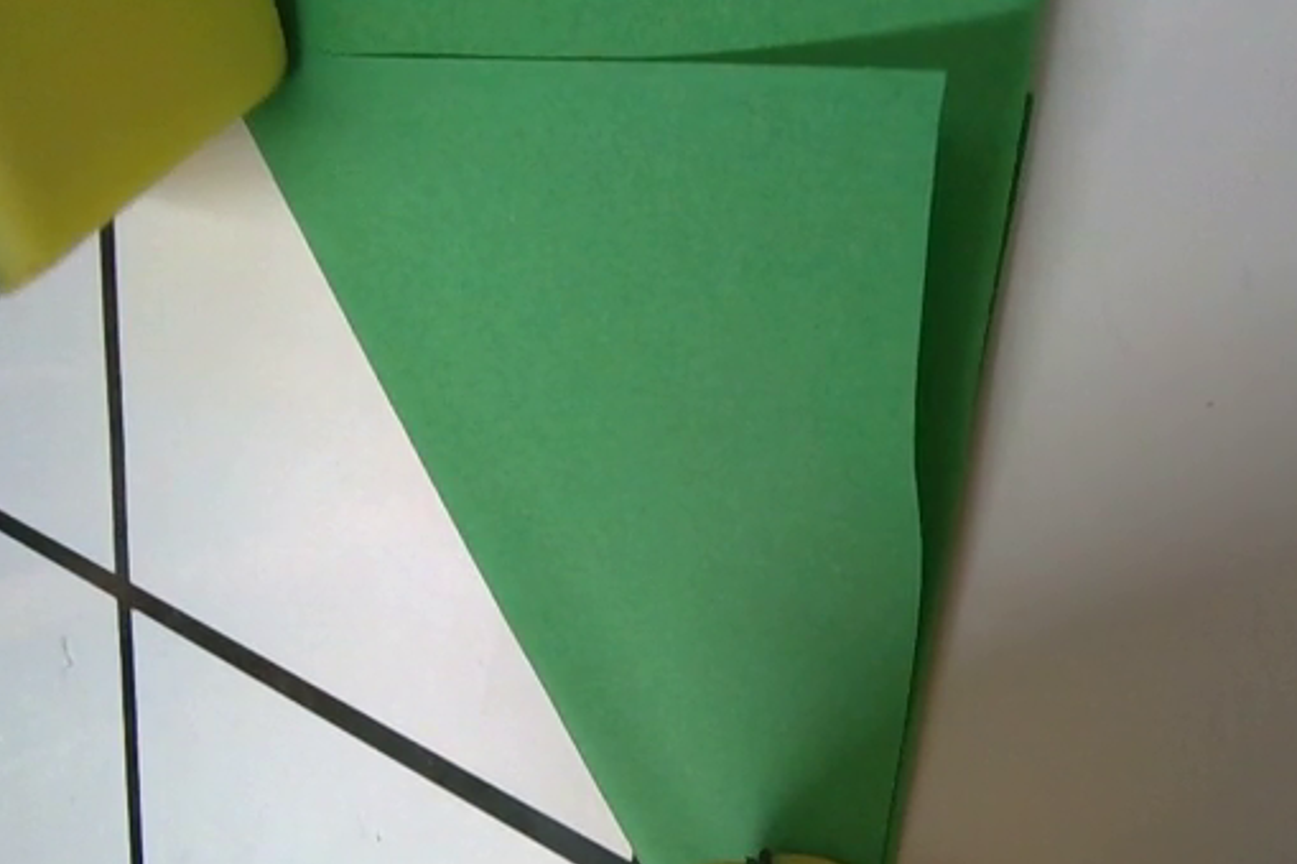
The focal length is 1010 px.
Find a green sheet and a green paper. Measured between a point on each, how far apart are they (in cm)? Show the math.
Green sheet: pixel (888, 3), depth ≈ 7.2 cm
Green paper: pixel (628, 284), depth ≈ 8.8 cm
Difference in the image plane ≈ 2.6 cm
Depth difference = 8.8 - 7.2 = 1.6 cm
Total distance = √(difference in the image plane² + depth difference²) = √(2.6² + 1.6²) = 3.1 cm
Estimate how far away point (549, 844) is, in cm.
11.1
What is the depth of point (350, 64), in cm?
10.1
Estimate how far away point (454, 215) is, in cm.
9.7
